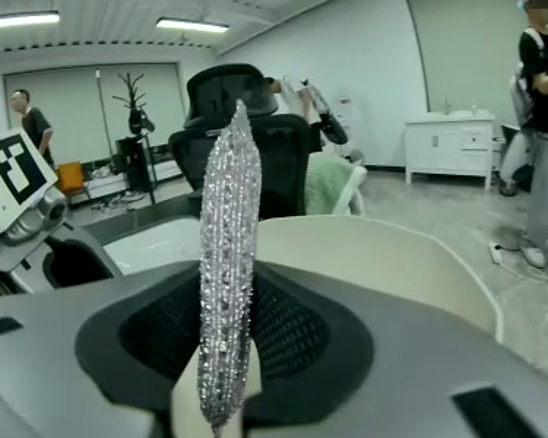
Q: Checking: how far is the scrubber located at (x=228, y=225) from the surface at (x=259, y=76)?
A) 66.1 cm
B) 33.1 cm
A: A
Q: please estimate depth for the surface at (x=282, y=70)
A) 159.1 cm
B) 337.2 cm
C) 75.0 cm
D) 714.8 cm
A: B
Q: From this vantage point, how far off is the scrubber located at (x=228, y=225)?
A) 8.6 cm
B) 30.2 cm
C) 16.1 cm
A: A
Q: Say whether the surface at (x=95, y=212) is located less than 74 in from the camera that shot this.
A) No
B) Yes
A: A
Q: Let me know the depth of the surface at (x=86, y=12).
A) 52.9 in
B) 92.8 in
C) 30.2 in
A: A
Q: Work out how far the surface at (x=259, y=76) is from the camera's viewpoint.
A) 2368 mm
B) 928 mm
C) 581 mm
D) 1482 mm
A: C
